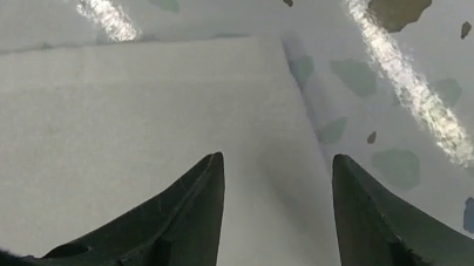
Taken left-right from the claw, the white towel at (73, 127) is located 8.6 cm to the left.
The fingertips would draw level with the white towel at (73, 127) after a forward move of 3.6 cm.
